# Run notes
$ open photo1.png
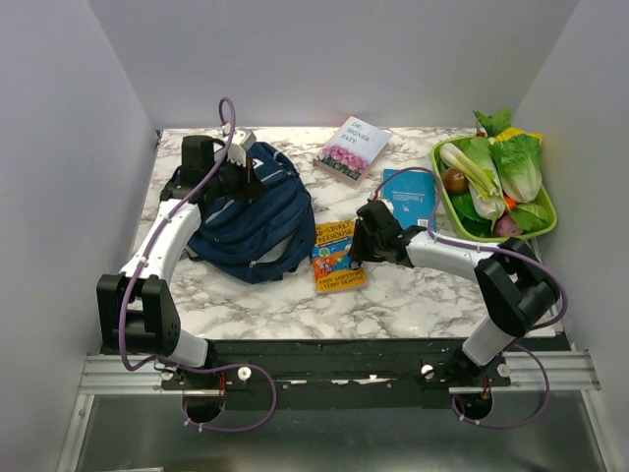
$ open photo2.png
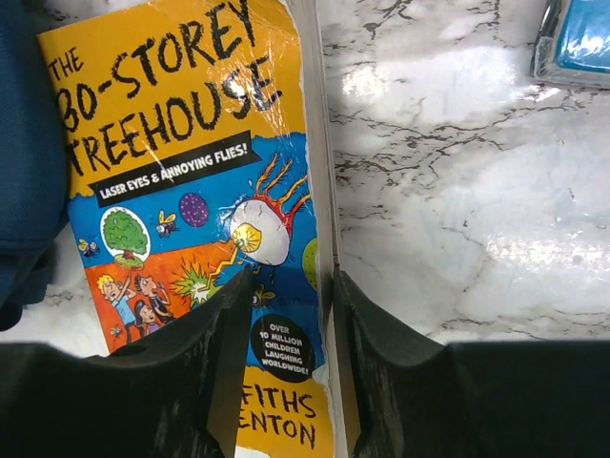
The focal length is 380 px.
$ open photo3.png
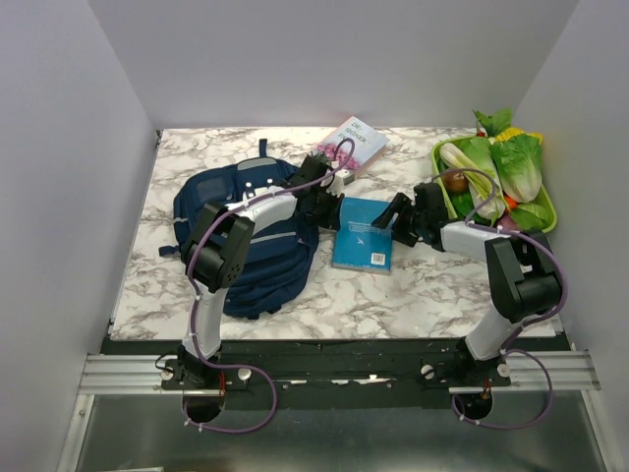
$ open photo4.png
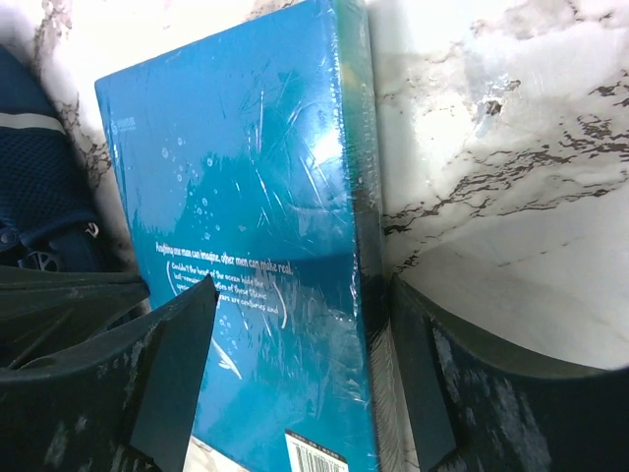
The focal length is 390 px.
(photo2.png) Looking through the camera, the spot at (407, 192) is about 15 centimeters away.
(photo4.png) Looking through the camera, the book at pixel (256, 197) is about 14 centimeters away.
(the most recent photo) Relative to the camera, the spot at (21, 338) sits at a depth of 19 centimeters.
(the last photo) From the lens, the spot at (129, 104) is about 17 centimeters away.
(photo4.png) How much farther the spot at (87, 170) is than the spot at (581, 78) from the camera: 18 centimeters.
